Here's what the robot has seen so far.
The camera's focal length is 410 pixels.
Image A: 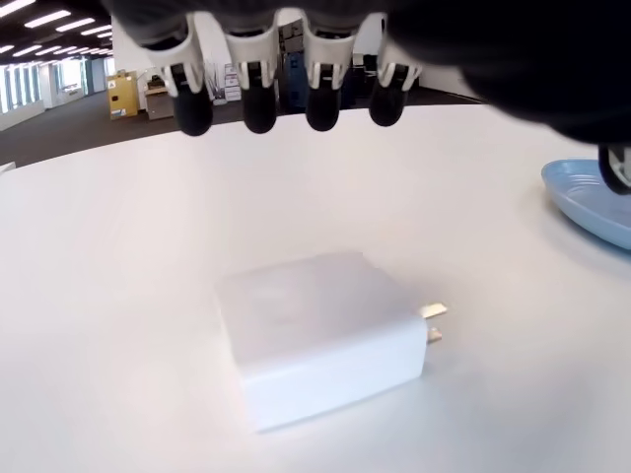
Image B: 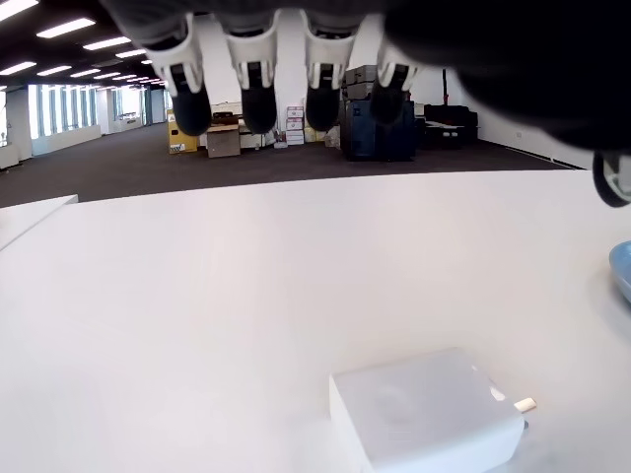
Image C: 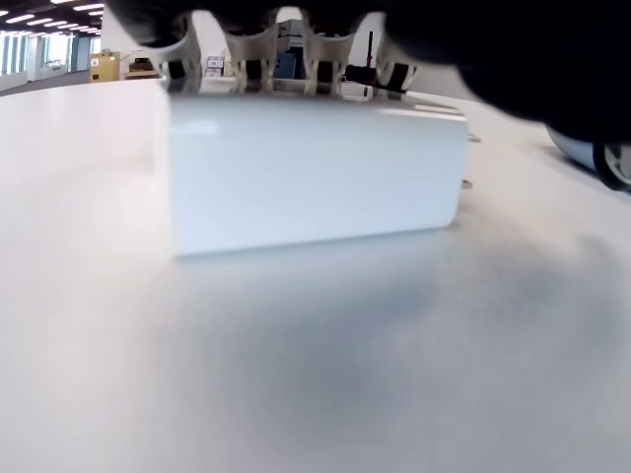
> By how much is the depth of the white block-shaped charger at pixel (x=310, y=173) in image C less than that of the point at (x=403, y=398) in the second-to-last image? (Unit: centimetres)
7.1 centimeters
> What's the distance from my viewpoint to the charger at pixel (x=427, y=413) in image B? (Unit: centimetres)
Roughly 13.2 centimeters
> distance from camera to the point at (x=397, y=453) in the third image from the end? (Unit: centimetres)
Roughly 11.0 centimeters
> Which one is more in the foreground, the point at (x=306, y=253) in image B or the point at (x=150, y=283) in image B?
The point at (x=150, y=283) in image B
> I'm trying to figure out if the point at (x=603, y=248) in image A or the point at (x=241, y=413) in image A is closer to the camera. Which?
The point at (x=241, y=413) in image A
